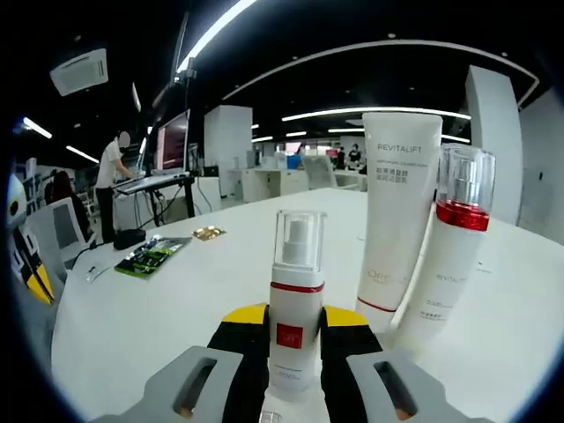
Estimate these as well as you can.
The depth at the small pump bottle near (295, 304) is 8.9 cm.
Measured in 3D, the distance from the taller bottle near (450, 255) to the white tube near (399, 225) is 4.2 cm.
In this image, the depth of the white table near (175, 307) is roughly 16.8 cm.
